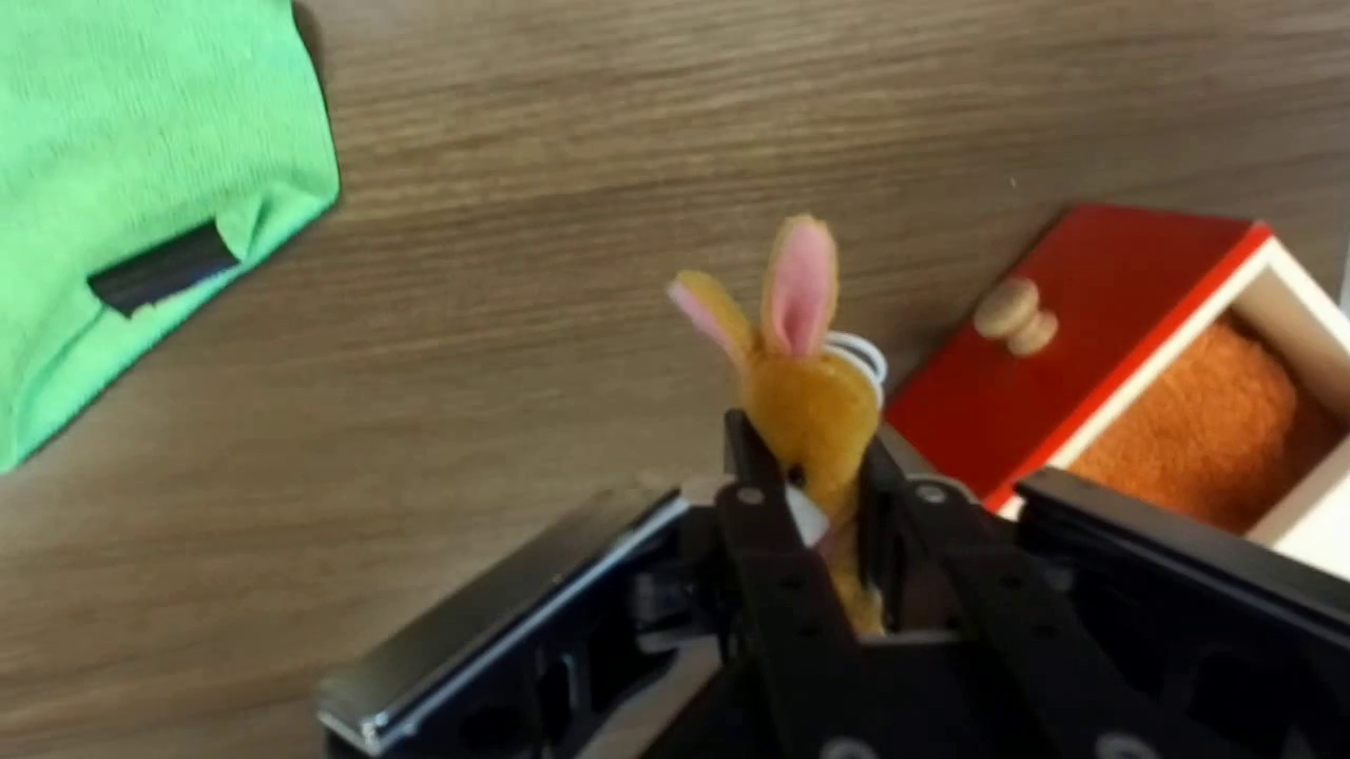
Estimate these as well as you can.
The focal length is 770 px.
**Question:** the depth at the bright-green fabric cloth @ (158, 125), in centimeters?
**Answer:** Around 26.5 centimeters.

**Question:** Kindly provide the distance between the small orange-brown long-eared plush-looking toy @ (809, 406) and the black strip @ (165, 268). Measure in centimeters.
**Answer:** ~24.8 centimeters

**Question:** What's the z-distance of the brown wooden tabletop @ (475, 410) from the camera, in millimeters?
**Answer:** Maybe 318 millimeters.

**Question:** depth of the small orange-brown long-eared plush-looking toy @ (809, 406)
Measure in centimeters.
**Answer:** Close to 14.8 centimeters.

